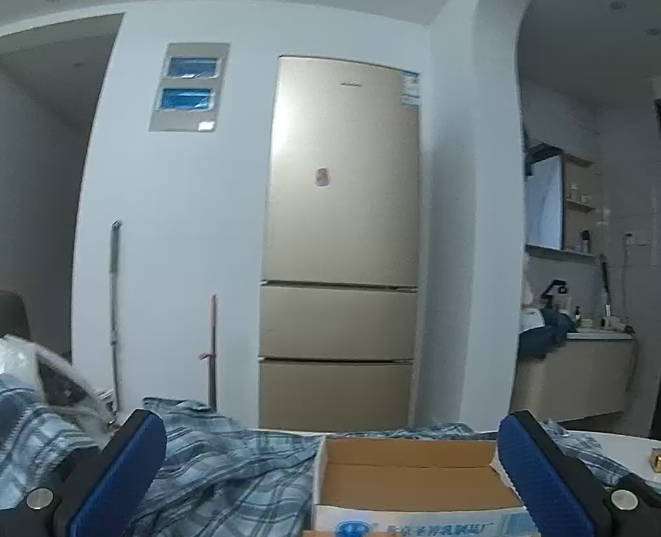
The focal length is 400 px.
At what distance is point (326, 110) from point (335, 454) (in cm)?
114.4

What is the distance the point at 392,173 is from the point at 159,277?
1096 mm

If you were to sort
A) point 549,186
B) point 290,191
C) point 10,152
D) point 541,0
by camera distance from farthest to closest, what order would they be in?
1. point 10,152
2. point 549,186
3. point 541,0
4. point 290,191

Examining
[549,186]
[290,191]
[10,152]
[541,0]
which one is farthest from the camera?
[10,152]

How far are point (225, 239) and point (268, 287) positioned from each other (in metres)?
0.574

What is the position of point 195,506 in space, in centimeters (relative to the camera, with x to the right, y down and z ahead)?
(-13.1, 22.6, 32.0)

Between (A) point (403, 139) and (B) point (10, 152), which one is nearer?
(A) point (403, 139)

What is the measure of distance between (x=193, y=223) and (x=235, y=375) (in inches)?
27.77

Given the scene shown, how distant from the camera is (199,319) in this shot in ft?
5.583

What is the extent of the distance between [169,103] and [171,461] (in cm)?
176.1

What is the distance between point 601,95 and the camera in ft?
6.498

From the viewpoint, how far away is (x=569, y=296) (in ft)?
6.506

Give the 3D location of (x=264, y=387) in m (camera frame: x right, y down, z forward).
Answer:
(-0.215, 0.383, 1.244)

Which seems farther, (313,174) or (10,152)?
(10,152)

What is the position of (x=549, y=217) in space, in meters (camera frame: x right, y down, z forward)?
(1.274, -0.317, 2.078)

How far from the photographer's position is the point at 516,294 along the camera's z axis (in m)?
1.482

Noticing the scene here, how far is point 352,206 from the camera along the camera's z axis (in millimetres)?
1309

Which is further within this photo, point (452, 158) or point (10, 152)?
point (10, 152)

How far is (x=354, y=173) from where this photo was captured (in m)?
1.313

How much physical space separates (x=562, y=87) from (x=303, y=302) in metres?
2.132

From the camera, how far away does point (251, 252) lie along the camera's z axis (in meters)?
1.747

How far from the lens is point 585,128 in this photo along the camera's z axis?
6.782 ft

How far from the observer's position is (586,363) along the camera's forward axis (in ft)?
4.923
